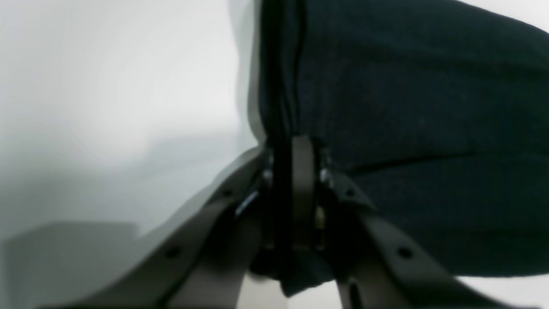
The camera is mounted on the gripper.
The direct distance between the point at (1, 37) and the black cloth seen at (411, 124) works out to 19 cm.
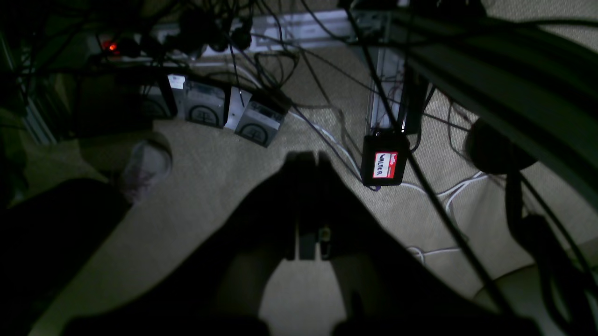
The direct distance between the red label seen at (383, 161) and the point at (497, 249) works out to 64 cm.
